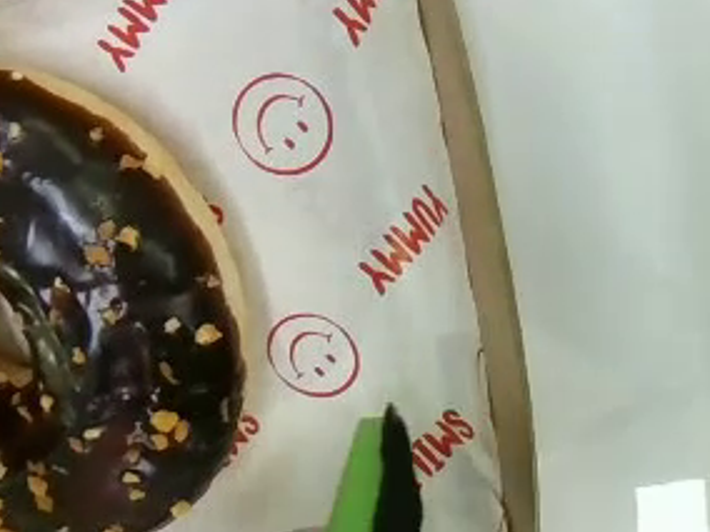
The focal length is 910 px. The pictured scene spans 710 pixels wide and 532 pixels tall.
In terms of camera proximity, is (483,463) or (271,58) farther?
(483,463)

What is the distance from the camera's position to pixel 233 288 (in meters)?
0.15

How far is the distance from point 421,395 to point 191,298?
5.0cm

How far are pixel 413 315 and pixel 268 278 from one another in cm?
2.7

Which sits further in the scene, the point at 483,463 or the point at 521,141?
the point at 483,463

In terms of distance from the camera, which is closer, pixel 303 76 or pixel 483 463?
pixel 303 76

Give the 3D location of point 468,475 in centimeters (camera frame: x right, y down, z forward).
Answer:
(2.1, 4.0, 17.0)

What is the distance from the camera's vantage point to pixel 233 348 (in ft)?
0.48

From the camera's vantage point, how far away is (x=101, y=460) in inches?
5.78

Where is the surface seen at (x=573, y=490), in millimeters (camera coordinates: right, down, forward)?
(42, 45, 171)

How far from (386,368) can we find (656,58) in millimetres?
74

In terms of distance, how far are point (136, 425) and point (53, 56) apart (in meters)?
0.07

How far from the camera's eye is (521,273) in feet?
0.50

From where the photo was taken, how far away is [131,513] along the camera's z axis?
154 millimetres

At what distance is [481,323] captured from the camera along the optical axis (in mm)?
155

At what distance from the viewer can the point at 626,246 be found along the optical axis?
0.486 ft

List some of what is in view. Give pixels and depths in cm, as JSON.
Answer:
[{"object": "chocolate donut", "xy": [106, 350], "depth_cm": 14.0}]

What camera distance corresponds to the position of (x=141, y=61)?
150 mm
